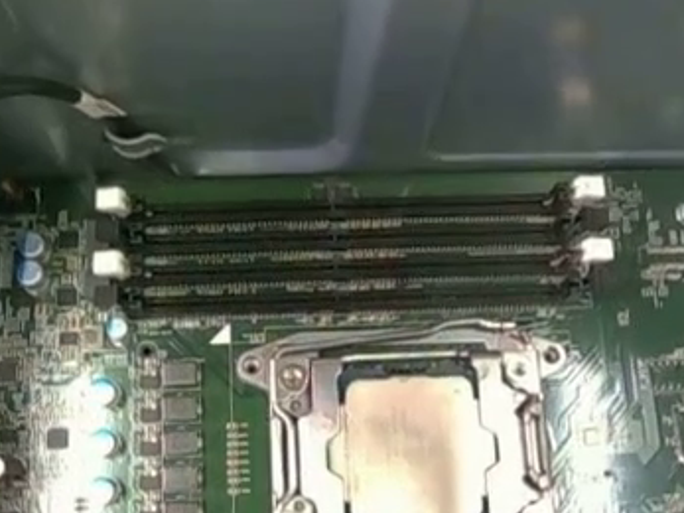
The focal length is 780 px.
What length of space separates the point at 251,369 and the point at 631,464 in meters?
0.122

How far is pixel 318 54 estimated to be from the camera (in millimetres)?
204

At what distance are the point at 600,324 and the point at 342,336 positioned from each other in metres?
0.084

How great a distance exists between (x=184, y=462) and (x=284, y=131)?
106 millimetres

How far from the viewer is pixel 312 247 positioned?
25.4cm

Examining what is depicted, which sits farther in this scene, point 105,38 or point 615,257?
point 615,257

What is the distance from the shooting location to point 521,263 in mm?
256

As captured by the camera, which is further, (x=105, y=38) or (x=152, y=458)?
(x=152, y=458)

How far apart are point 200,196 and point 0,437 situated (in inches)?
3.86

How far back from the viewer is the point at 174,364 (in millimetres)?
238

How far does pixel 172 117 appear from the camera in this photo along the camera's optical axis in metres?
0.232

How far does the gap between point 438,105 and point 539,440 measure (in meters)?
0.105

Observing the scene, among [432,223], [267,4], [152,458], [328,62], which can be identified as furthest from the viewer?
[432,223]

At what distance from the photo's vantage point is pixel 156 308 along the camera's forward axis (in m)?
0.243

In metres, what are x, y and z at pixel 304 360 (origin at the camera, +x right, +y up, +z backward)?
(-0.012, -0.032, -0.240)

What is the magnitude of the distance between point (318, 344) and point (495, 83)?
92 mm

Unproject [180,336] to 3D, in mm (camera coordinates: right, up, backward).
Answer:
(-51, -25, -244)

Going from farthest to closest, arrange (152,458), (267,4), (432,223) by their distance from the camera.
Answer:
(432,223), (152,458), (267,4)

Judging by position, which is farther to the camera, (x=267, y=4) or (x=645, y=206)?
(x=645, y=206)

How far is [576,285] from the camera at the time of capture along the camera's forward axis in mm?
251

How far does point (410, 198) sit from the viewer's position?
0.260 meters

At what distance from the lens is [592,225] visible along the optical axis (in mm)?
247

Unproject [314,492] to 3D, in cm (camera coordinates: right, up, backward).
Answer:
(-0.8, -7.0, -22.7)
